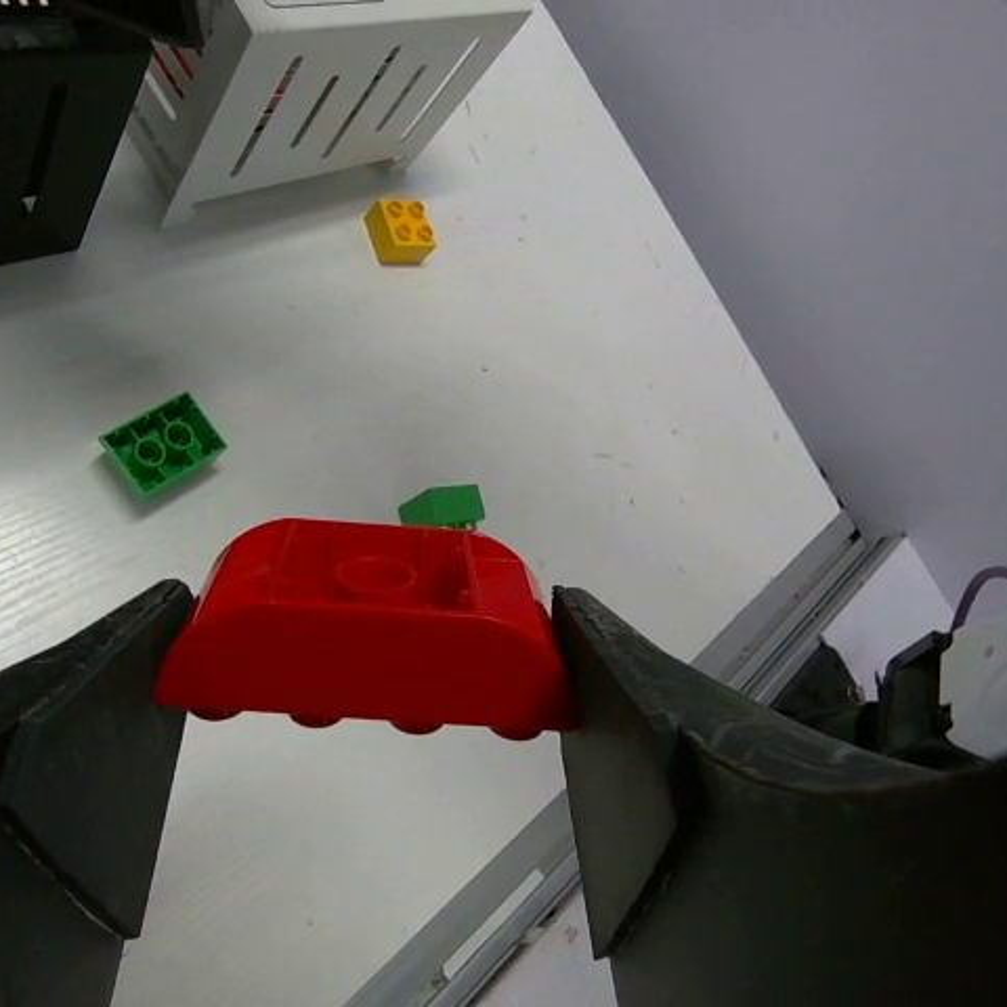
In comparison with the small green brick at <162, 445>, is the red lego at <326, 619> positioned left or right in the photo?
right

Would a robot that picked up the red lego at <326, 619> and carried it to the small green brick at <162, 445> need to move it farther from the camera or closer to the camera?
farther

can you tell me if the red lego at <326, 619> is down or up from the small green brick at <162, 445> in the picture?
down

In this gripper camera view, is the small green brick at <162, 445> too wide to fit between fingers that open to 4 inches?
no

